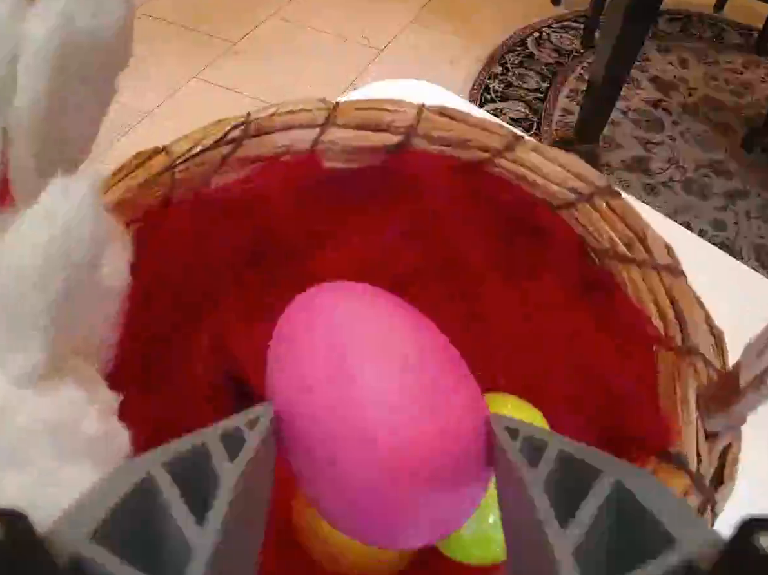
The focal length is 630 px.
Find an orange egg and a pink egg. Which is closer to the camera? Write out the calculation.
Orange egg: pixel (345, 563), depth ≈ 16.0 cm
Pink egg: pixel (379, 407), depth ≈ 11.5 cm
Compare the depths: 11.5 < 16.0
Closer to the camera: pink egg
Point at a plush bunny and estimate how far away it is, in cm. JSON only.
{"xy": [6, 274], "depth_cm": 12.1}
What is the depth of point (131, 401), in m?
0.17
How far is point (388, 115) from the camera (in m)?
0.25
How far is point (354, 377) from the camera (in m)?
0.12
